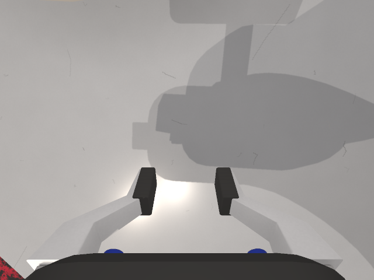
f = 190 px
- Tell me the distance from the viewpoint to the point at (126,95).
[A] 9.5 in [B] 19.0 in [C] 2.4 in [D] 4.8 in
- D
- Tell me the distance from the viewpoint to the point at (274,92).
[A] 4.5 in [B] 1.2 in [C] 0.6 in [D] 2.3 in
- A
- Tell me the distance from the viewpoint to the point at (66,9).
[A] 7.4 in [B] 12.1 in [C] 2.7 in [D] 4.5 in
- D
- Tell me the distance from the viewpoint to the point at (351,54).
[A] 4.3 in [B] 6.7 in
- A
